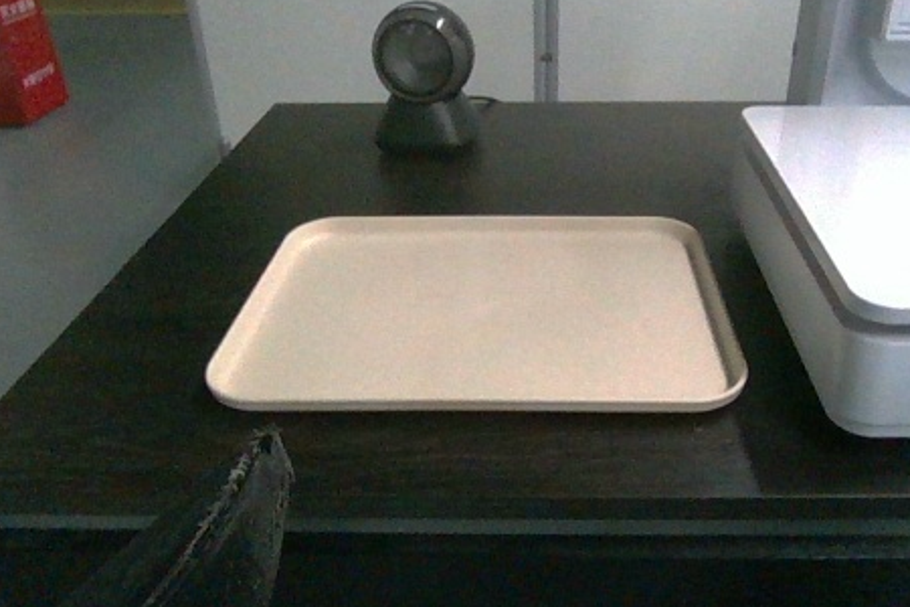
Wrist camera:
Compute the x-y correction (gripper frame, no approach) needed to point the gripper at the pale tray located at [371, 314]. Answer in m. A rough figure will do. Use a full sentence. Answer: In the gripper frame, pointing the fingers straight at the pale tray located at [371, 314] calls for a shift of 0.12 meters to the left and 0.21 meters down.
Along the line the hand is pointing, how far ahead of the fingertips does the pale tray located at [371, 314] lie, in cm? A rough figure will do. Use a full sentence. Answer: The along-axis distance from the fingertips to the pale tray located at [371, 314] works out to 36 centimeters.
